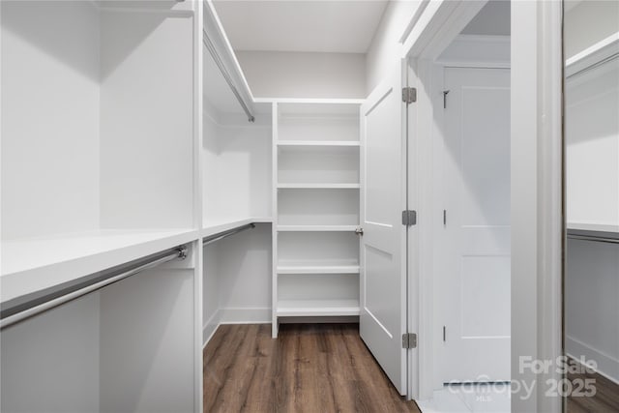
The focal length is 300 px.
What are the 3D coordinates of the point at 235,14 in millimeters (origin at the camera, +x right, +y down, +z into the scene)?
(-542, -1402, 2229)

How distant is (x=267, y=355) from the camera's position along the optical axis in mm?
2076

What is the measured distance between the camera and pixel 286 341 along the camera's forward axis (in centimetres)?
230

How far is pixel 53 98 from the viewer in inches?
36.9

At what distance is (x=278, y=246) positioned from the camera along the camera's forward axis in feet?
8.84

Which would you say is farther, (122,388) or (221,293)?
(221,293)

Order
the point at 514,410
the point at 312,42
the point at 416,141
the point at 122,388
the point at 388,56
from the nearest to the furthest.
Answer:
1. the point at 514,410
2. the point at 122,388
3. the point at 416,141
4. the point at 388,56
5. the point at 312,42

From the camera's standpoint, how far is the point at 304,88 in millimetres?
2699

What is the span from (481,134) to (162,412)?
203 centimetres

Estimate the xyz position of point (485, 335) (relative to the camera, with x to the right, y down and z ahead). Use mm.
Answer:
(1021, 748, 1771)

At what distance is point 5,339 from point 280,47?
258 cm

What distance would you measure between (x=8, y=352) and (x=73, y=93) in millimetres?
792

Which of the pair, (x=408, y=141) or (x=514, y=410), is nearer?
(x=514, y=410)

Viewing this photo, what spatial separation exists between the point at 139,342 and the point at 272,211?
1481 millimetres

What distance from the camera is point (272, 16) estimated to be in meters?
2.24

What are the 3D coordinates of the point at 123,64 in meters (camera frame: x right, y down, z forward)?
(-0.69, -0.53, 1.13)

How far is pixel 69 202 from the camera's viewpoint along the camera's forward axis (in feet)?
3.25

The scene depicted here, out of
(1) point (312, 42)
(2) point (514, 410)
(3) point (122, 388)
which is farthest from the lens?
(1) point (312, 42)

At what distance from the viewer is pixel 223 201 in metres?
2.69

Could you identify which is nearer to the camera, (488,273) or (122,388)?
(122,388)

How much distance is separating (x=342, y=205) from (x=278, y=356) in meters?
1.31

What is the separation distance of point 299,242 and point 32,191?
2003 mm

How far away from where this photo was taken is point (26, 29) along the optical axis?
85cm
